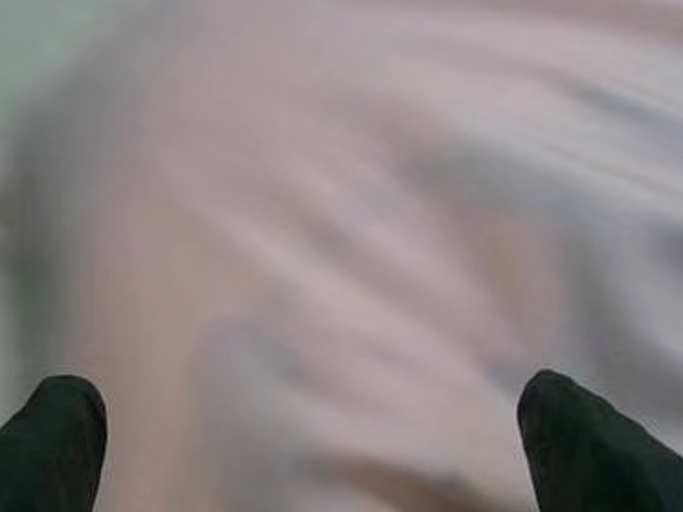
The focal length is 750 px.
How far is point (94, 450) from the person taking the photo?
0.318ft

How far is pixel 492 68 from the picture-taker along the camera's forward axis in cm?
18.8

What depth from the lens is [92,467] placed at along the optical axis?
9.6 cm

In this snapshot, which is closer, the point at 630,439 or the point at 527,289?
the point at 630,439

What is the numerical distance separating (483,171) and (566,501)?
3.58 inches

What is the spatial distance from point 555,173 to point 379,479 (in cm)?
7.5

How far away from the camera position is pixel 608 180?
16.5cm

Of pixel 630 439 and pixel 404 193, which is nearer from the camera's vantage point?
pixel 630 439

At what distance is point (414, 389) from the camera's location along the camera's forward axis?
0.144 meters

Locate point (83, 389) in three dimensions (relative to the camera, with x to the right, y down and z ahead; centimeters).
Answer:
(-3.5, 1.8, 9.8)

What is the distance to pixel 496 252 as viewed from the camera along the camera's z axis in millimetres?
164

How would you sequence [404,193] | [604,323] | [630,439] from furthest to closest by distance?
[404,193], [604,323], [630,439]

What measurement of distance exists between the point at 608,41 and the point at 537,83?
0.060 ft

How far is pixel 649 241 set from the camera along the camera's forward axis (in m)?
0.156

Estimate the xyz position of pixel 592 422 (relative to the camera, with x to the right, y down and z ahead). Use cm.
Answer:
(3.0, 2.0, 9.4)

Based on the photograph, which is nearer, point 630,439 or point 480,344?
point 630,439

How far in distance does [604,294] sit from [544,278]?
0.012 m

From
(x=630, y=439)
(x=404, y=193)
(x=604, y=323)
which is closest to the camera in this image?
(x=630, y=439)

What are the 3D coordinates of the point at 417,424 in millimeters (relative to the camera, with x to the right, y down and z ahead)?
(13, 31, 138)

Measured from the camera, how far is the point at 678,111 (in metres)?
0.170

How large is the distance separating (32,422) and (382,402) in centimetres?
7.0

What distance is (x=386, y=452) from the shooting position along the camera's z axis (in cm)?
13.4
